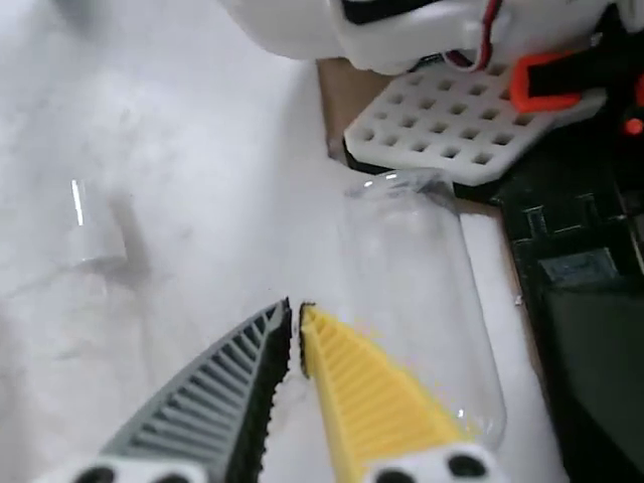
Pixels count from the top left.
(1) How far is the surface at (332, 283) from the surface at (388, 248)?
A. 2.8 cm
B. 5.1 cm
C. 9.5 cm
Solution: A
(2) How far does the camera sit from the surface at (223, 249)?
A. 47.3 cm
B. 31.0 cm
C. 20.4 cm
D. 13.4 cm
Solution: C
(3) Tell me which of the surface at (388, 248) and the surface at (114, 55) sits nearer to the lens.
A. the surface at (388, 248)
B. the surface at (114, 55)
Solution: A
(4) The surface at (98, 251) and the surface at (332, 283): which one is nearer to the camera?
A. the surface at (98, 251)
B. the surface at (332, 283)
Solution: B
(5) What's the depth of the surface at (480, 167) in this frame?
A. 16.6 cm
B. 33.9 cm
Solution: A
